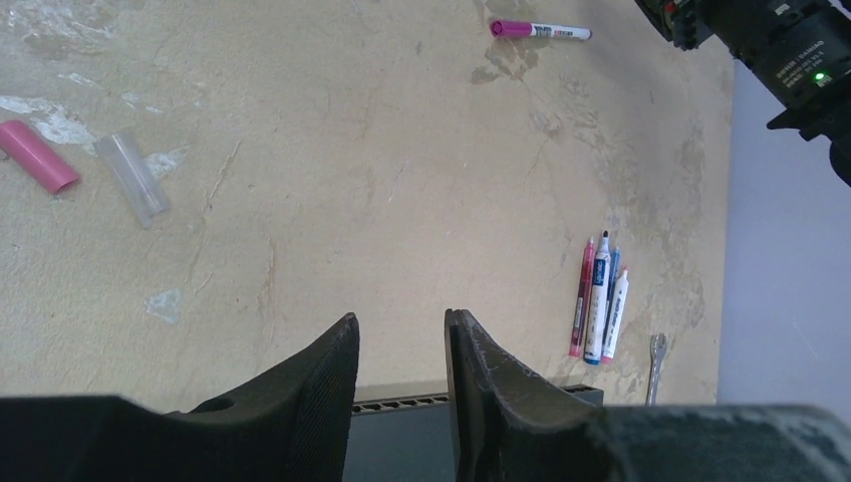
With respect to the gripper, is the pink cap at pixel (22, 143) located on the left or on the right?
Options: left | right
left
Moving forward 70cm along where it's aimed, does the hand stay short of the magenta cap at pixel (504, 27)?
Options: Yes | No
No
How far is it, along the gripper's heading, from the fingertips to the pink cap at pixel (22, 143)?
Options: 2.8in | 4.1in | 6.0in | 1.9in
2.8in
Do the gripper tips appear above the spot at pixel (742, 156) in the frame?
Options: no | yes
no
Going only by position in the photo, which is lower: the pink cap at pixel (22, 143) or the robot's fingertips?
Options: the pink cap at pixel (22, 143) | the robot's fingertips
the robot's fingertips
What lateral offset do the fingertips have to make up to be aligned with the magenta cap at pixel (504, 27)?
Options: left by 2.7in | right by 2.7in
right by 2.7in
